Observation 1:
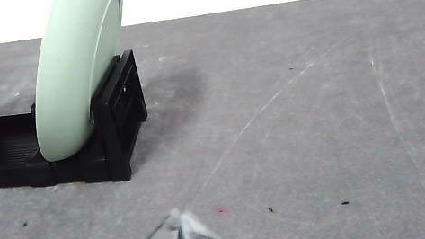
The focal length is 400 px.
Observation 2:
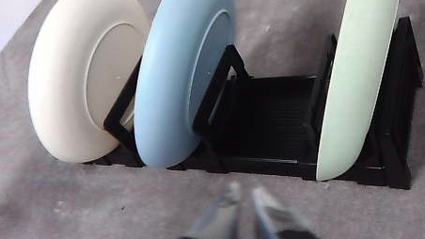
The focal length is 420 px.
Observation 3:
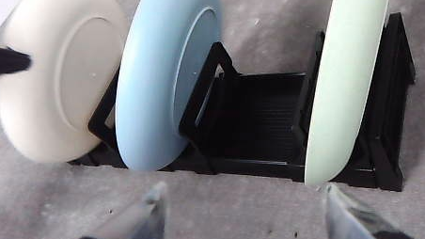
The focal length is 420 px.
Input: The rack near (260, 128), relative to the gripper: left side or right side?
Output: Right
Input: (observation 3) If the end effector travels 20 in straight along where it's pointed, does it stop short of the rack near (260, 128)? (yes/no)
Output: No
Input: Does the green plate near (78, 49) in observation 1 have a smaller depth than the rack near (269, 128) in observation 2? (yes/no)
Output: Yes
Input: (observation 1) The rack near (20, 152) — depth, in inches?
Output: Approx. 16.7 in
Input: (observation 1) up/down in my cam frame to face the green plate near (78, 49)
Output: Up
